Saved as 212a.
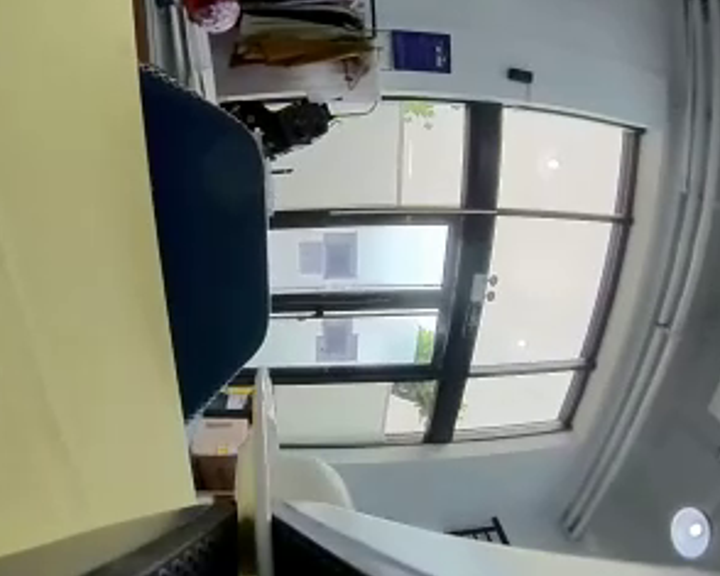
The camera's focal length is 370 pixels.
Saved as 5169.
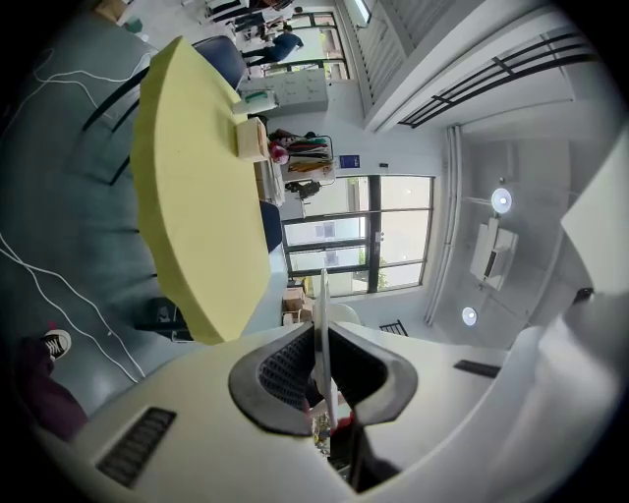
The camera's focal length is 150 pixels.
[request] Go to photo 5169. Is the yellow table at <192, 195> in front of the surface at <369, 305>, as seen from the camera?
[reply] yep
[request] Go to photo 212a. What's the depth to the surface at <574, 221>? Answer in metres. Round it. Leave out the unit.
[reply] 3.8
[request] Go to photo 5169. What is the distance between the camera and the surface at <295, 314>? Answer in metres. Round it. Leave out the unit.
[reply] 3.4
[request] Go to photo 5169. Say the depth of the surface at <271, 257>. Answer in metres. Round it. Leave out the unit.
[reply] 3.2
